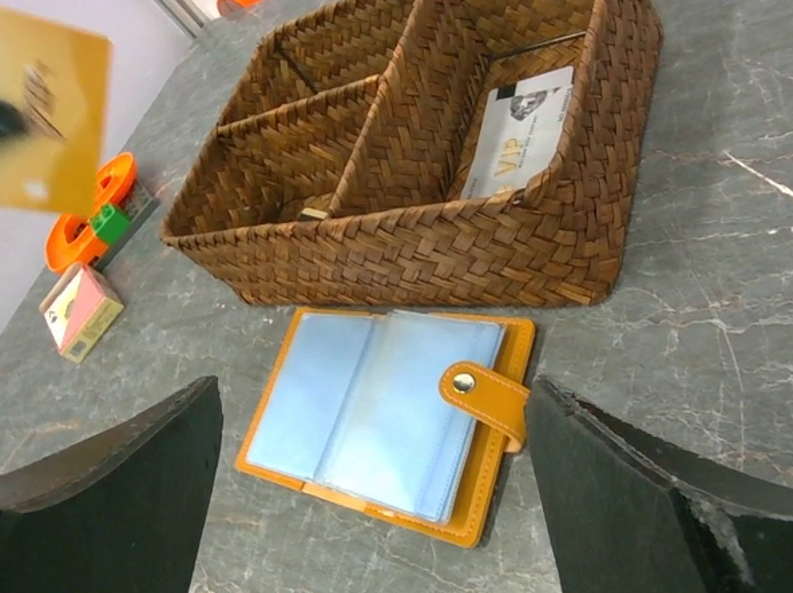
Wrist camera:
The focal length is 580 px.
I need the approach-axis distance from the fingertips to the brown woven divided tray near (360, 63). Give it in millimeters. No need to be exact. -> 332
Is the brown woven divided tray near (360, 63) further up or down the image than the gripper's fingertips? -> up
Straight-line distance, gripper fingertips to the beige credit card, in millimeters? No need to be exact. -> 226
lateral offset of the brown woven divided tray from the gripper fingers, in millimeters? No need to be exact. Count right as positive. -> -13
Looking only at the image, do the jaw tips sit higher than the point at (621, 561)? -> yes
